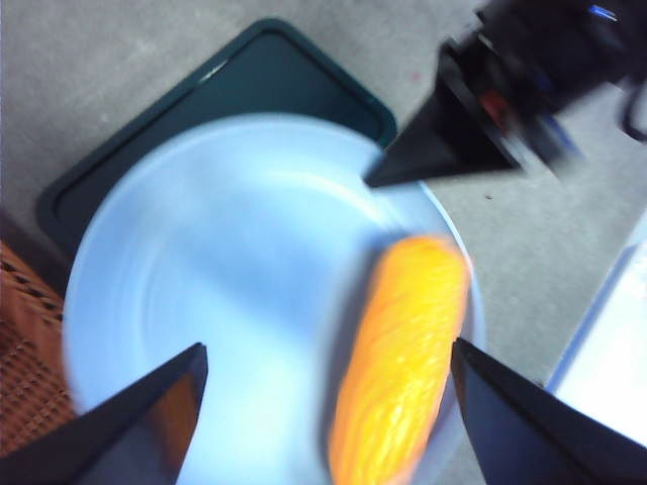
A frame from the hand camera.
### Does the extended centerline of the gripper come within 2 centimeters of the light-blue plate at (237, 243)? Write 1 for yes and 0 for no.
0

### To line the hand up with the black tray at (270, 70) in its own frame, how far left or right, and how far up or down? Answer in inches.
2.2 inches left, 2.8 inches up

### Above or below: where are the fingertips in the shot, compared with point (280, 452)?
above

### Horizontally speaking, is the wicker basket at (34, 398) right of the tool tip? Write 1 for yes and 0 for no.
0

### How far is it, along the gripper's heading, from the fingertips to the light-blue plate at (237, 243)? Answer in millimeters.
approx. 128 millimeters

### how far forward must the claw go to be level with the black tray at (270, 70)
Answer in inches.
approx. 13.2 inches

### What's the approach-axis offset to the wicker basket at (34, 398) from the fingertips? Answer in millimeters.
approx. 140 millimeters

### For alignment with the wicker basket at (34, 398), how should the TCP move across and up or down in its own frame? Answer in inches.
7.6 inches left, 5.1 inches down

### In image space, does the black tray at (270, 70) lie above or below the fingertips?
above

